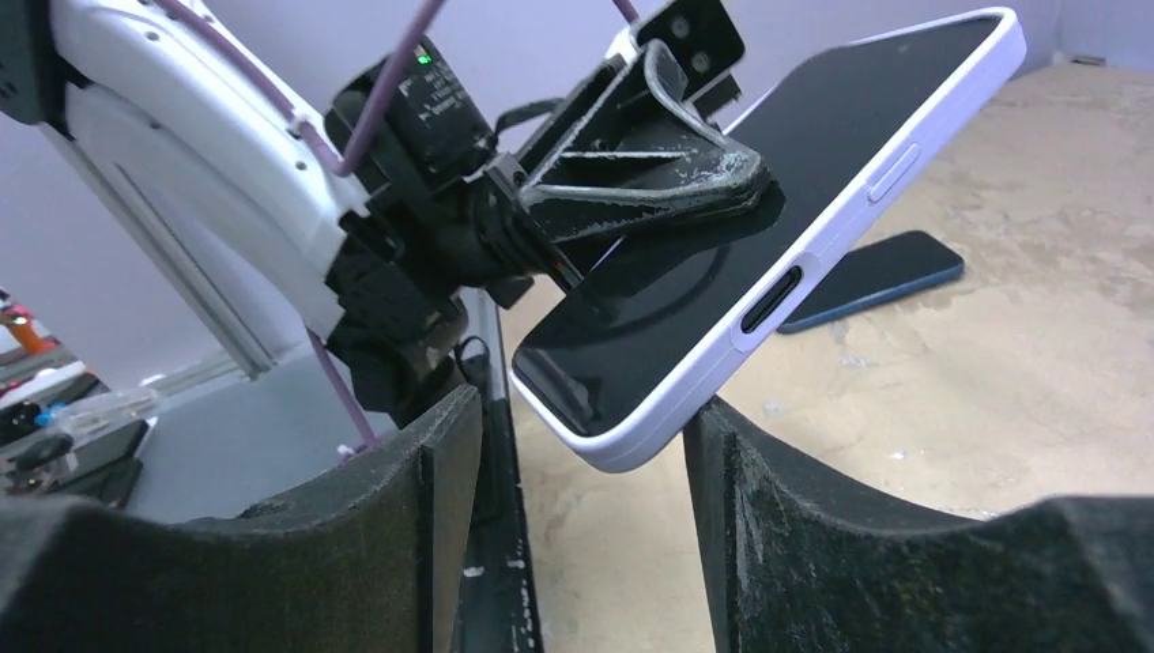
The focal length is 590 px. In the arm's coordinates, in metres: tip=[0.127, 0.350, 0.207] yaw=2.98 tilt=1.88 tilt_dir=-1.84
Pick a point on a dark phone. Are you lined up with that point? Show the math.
Dark phone: pixel (595, 361)
Where the gripper would land if lowered vertically: (581, 396)
Offset right in the image ~ 0.007 m
Offset up in the image ~ 0.002 m
Image right, in the arm's axes = (cos(yaw), sin(yaw)) = (cos(2.98), sin(2.98)) = (-0.987, 0.161)
Image up, in the arm's axes = (-sin(yaw), cos(yaw)) = (-0.161, -0.987)
Move = offset right * image right + offset up * image up = 0.007 * (-0.987, 0.161) + 0.002 * (-0.161, -0.987) = (-0.007, -0.001) m
New position = tip + move = (0.127, 0.350) + (-0.007, -0.001) = (0.120, 0.349) m
Length of the move = sqrt((-0.007)**2 + (-0.001)**2) = 0.007 m
Lined up (within 0.02 m)? 0.007 < 0.02, so yes
